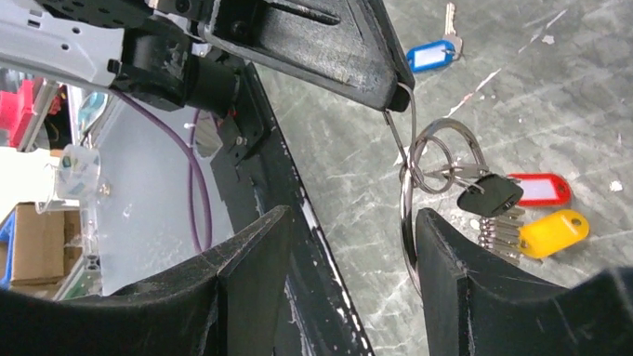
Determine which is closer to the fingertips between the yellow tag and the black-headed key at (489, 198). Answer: I'd say the black-headed key.
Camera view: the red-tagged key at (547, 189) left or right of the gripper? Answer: Looks like right.
